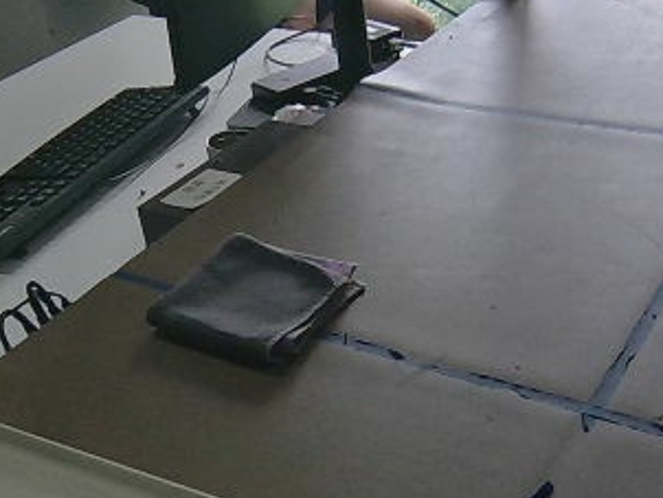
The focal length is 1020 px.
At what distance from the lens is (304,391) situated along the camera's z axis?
695 mm

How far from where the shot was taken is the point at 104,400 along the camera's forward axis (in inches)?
28.09

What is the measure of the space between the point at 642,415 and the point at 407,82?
2.120 feet

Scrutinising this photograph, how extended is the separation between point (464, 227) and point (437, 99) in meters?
0.310

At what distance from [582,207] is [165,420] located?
40.9 centimetres

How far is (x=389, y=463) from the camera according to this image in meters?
0.620

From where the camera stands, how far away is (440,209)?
90.5 centimetres

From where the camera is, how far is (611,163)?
970 mm

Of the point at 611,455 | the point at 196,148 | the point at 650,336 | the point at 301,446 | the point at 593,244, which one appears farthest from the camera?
the point at 196,148

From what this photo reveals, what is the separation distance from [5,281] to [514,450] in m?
0.675

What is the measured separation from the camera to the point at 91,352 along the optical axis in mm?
768

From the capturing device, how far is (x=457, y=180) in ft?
3.163

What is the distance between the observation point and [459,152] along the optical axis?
1.030m

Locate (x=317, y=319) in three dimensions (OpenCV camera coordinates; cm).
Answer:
(-1.1, 5.1, 74.5)

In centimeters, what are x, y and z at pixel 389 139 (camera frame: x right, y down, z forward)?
(6.0, -11.3, 108.2)

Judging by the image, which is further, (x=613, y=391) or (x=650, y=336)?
(x=650, y=336)

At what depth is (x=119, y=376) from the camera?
0.736m

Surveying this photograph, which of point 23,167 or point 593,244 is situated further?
point 23,167

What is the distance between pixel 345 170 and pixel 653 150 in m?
0.289

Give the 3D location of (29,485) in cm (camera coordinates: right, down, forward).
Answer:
(-19.5, 15.3, 64.0)

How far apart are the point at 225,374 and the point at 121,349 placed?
3.74 inches

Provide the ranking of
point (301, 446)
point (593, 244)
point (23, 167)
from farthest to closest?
point (23, 167)
point (593, 244)
point (301, 446)

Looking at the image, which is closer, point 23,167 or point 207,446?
point 207,446
